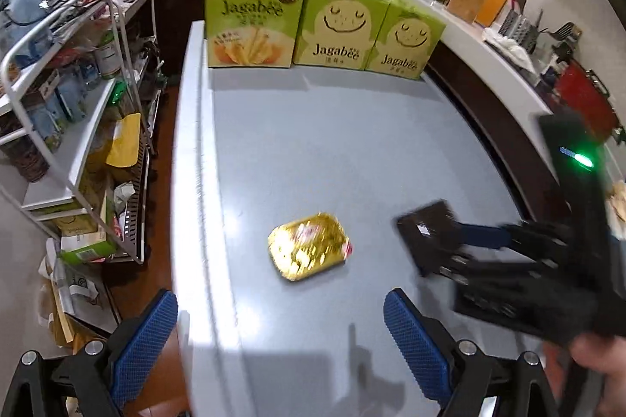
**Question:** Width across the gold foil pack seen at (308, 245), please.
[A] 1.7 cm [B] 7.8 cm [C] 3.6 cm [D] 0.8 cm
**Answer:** [C] 3.6 cm

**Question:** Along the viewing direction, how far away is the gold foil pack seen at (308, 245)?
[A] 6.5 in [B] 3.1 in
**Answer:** [A] 6.5 in

